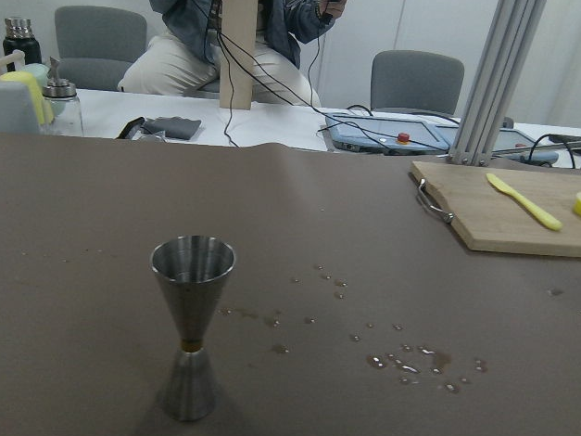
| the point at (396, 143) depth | 1.067m |
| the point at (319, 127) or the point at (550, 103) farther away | the point at (550, 103) |
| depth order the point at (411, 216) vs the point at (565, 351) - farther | the point at (411, 216) |
